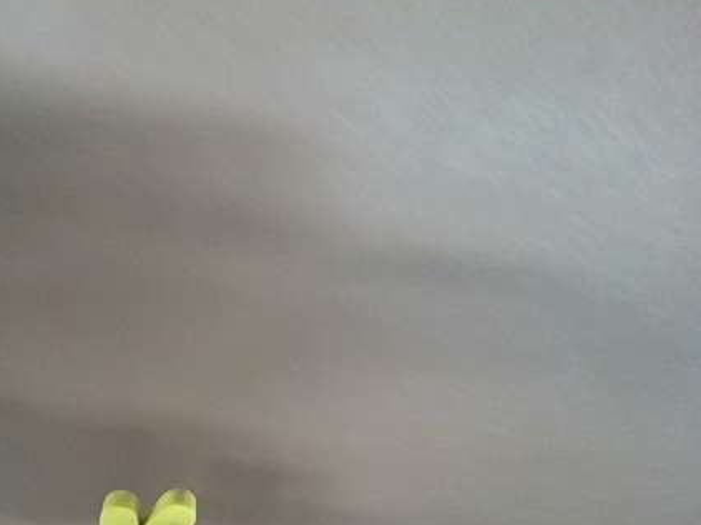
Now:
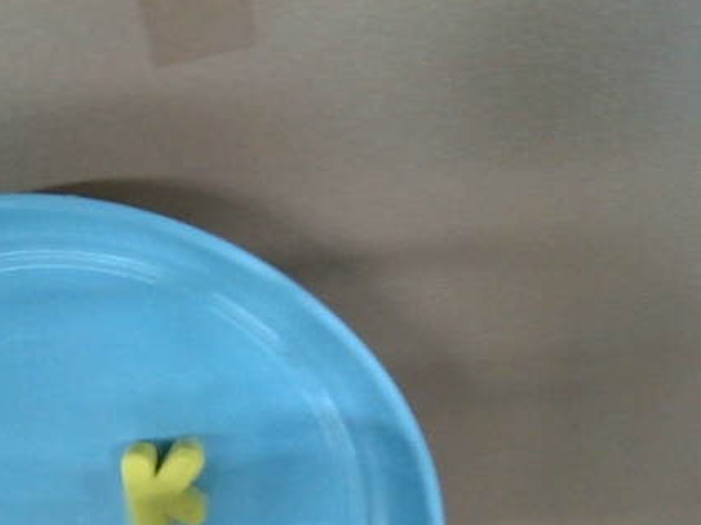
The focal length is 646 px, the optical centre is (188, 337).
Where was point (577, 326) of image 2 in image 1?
out of view
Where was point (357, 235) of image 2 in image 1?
out of view
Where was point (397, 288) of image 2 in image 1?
out of view
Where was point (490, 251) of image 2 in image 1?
out of view
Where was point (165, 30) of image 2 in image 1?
out of view
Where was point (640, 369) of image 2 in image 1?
out of view
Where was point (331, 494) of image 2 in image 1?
out of view
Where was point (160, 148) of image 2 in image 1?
out of view
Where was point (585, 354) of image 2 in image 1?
out of view
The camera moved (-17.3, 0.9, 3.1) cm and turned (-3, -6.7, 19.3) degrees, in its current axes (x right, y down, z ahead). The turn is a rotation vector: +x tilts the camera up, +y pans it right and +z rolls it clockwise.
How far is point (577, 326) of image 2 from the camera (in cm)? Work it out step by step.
Same point in image 1: out of view, so can't triangulate
Depth: about 16.1 cm
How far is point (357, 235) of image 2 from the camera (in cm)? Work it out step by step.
Same point in image 1: out of view, so can't triangulate
Depth: about 15.6 cm
